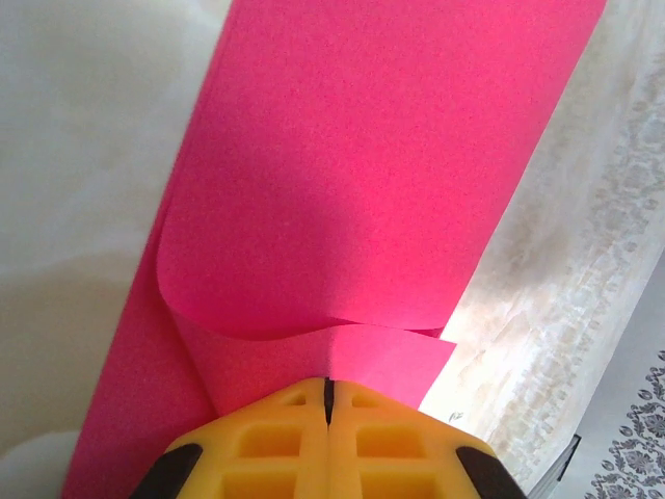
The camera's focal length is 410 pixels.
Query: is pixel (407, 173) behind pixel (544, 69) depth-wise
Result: No.
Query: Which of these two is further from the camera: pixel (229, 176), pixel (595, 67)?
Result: Pixel (595, 67).
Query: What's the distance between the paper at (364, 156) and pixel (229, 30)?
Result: 1.3 inches.
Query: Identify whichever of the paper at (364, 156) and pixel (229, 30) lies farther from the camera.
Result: The paper at (364, 156).
